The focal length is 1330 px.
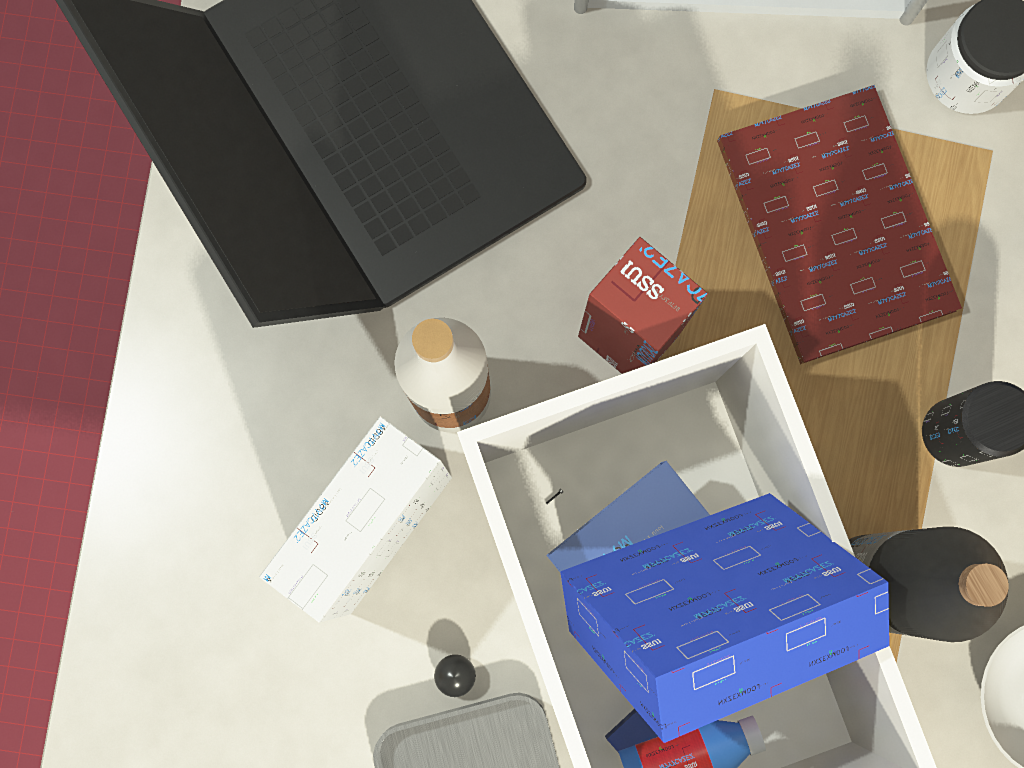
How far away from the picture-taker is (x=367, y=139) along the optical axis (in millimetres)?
1294

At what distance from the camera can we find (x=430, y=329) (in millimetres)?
975

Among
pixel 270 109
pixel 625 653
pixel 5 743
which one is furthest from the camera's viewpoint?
pixel 5 743

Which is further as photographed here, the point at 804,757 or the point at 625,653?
the point at 804,757

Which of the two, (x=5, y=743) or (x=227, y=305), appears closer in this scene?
(x=227, y=305)

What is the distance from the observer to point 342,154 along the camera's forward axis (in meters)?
1.292

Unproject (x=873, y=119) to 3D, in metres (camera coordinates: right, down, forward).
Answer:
(0.352, -0.258, 1.291)

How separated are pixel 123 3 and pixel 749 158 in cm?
60.0

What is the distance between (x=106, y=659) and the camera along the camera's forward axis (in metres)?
1.237

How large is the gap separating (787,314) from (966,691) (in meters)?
0.388

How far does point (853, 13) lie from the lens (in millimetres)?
1316

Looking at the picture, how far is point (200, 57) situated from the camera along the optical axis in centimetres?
125.3

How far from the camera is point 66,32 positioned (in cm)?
225.4

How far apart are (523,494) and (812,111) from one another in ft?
1.532

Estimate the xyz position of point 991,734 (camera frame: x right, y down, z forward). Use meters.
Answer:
(0.431, 0.315, 1.191)

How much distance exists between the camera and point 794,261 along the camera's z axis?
4.171 ft

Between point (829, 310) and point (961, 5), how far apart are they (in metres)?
0.347

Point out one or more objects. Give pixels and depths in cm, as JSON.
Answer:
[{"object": "jar", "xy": [979, 57], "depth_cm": 121.3}, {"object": "box", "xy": [724, 613], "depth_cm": 97.1}]
